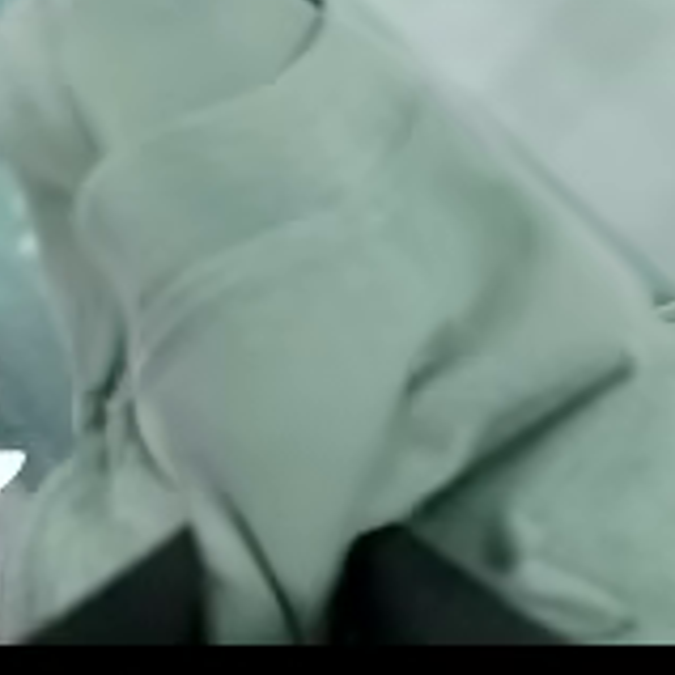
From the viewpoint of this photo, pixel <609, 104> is 14 inches away.
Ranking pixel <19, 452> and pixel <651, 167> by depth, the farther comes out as pixel <19, 452>.
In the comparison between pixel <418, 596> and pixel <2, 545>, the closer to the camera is pixel <418, 596>.
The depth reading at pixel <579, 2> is 15 inches.
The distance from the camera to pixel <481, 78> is 15 inches.
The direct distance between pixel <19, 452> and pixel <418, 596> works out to 13 inches.
